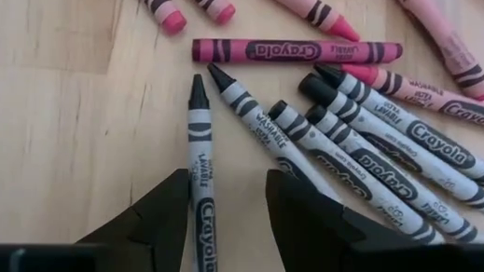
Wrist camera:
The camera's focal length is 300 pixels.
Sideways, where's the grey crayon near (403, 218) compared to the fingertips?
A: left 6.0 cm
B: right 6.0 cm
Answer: B
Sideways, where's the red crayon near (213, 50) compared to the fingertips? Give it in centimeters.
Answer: Left 0.7 cm.
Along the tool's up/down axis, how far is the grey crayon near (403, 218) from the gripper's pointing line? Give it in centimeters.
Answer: Down 1.1 cm.
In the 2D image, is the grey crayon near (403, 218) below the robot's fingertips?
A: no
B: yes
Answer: B
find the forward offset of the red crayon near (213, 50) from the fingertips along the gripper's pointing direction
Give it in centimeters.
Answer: 1.7 cm.
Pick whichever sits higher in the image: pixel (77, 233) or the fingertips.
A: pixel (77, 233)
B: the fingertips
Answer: B
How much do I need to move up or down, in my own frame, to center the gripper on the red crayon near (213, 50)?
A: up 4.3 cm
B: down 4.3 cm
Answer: A
